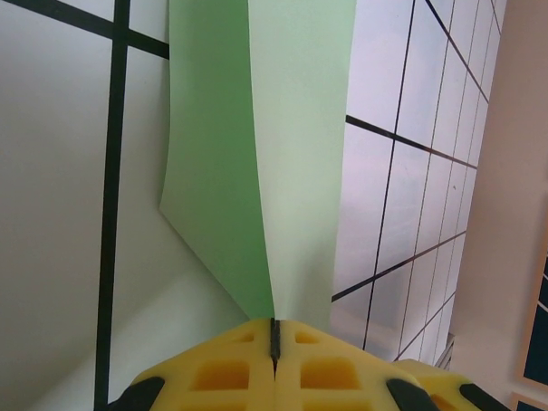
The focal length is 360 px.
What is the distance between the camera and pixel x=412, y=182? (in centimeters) About 29.6 cm
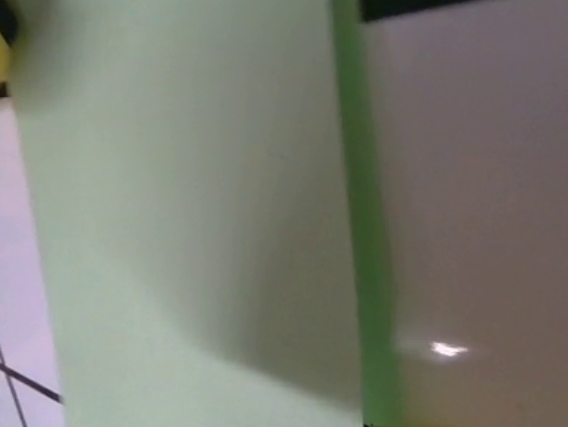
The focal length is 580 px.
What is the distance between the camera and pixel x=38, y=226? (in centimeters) About 15.4 cm
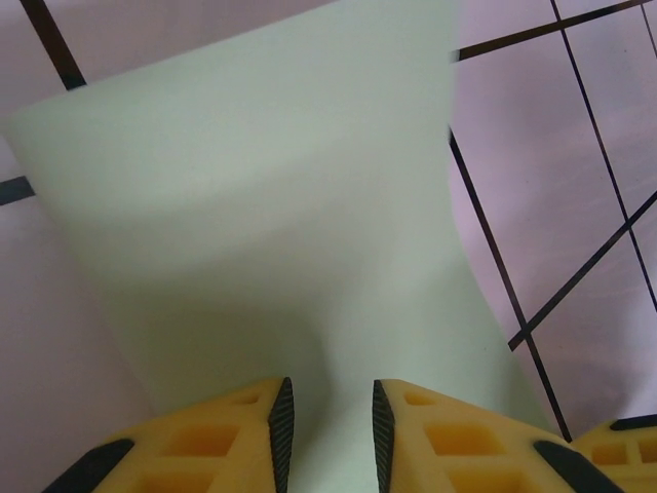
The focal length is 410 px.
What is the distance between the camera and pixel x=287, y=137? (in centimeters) About 10.3 cm
